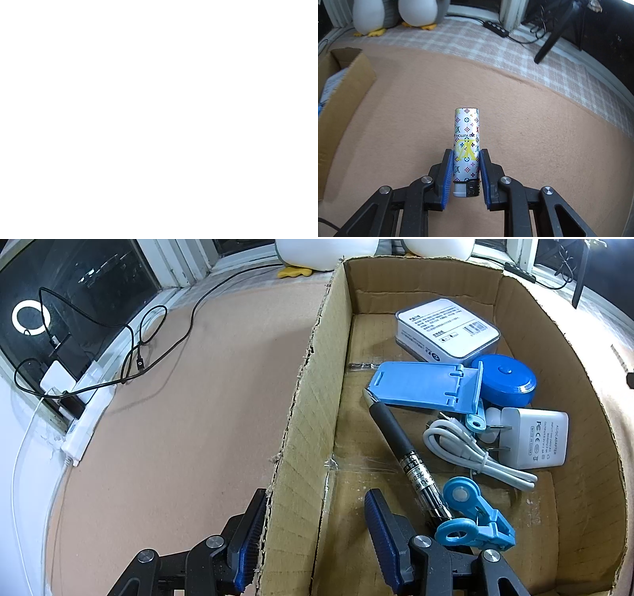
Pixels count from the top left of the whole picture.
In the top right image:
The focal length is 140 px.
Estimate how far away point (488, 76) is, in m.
0.212
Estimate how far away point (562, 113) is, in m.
0.190
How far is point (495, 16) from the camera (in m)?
0.289
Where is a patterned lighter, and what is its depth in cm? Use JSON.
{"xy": [466, 145], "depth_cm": 11.3}
